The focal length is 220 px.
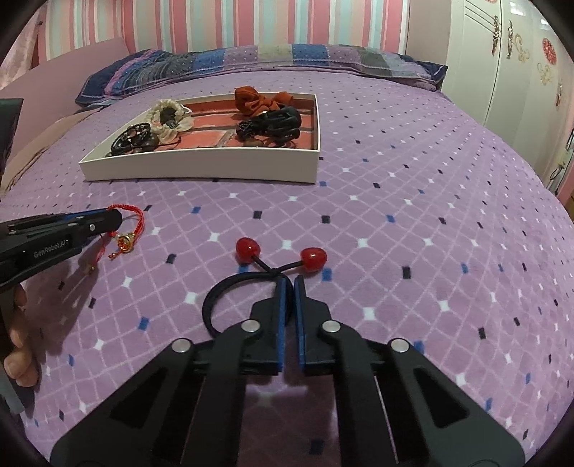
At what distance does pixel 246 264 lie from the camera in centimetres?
14.0

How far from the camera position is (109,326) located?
3.87 inches

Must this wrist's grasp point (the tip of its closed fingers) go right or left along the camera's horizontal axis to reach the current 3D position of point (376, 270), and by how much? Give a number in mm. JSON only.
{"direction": "right", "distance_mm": 57}

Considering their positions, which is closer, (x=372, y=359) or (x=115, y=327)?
(x=372, y=359)

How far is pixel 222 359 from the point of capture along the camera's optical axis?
2.35 inches

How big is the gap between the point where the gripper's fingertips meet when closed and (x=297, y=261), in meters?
0.02

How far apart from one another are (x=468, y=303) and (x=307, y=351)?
0.400ft

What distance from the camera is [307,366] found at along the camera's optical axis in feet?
0.21

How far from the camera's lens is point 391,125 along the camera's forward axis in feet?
1.08

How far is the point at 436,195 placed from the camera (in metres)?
0.19

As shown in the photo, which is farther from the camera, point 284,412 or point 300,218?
point 300,218

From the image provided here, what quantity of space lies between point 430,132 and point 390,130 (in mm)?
109

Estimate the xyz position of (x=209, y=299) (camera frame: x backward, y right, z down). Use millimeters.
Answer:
(-118, -44, 41)

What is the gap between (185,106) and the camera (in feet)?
1.21

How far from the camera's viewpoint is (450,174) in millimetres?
228

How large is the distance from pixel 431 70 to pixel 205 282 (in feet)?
4.51

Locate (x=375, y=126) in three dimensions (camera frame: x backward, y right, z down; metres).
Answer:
(-0.320, 0.149, -0.170)

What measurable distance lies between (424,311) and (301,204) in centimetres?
12.4

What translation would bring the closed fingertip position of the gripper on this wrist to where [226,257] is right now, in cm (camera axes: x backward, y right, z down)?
(-1.4, -4.1, -1.7)

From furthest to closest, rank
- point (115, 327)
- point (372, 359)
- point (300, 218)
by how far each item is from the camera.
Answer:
point (300, 218) → point (115, 327) → point (372, 359)

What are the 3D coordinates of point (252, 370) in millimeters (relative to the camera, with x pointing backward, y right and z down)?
(-64, -12, 48)

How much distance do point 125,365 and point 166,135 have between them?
0.30m

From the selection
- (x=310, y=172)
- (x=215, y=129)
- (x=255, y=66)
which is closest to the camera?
(x=310, y=172)

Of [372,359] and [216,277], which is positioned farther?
[216,277]

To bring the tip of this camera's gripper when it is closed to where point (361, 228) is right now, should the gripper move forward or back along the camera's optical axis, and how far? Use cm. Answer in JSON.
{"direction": "forward", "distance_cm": 3.1}

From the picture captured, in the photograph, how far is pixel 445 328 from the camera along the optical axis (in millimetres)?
98

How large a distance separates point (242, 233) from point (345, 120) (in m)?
0.28
